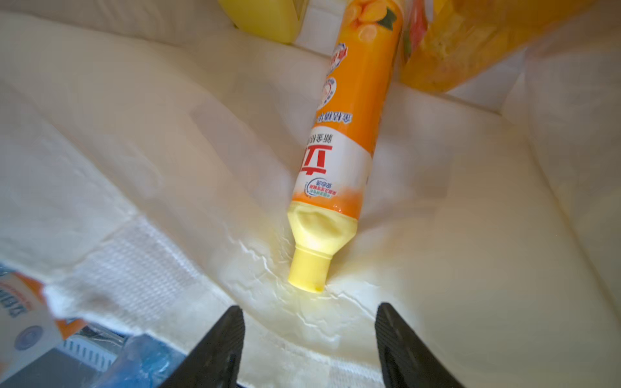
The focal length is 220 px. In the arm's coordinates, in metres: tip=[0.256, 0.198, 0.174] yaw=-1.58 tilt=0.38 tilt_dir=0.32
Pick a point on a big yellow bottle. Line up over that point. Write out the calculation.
Big yellow bottle: pixel (335, 170)
Where the gripper would land: (321, 261)
Offset right in the picture ≈ 0.007 m
Offset up in the picture ≈ 0.059 m
Picture right, in the arm's axes = (cos(yaw), sin(yaw)) = (cos(-1.58), sin(-1.58)) = (-0.009, -1.000)
Picture up, in the arm's axes = (-sin(yaw), cos(yaw)) = (1.000, -0.009)
Move = offset right * picture right + offset up * picture up = 0.007 * (-0.009, -1.000) + 0.059 * (1.000, -0.009) = (0.059, -0.008) m
Goal = tip + move = (0.256, 0.198) + (0.059, -0.008) = (0.315, 0.190) m
Distance to move = sqrt(0.059^2 + (-0.008)^2) = 0.060 m
Lined up to begin with (within 0.02 m)? 0.060 >= 0.02, so no
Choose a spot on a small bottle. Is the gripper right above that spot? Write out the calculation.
Small bottle: pixel (270, 19)
Where the gripper would land: (321, 261)
Offset right in the picture ≈ -0.054 m
Offset up in the picture ≈ 0.185 m
Picture right, in the arm's axes = (cos(yaw), sin(yaw)) = (cos(-1.58), sin(-1.58)) = (-0.009, -1.000)
Picture up, in the arm's axes = (-sin(yaw), cos(yaw)) = (1.000, -0.009)
Move = offset right * picture right + offset up * picture up = -0.054 * (-0.009, -1.000) + 0.185 * (1.000, -0.009) = (0.185, 0.052) m
Goal = tip + move = (0.256, 0.198) + (0.185, 0.052) = (0.441, 0.250) m
Distance to move = sqrt(0.185^2 + 0.052^2) = 0.192 m
Lined up (within 0.02 m)? 0.192 >= 0.02, so no
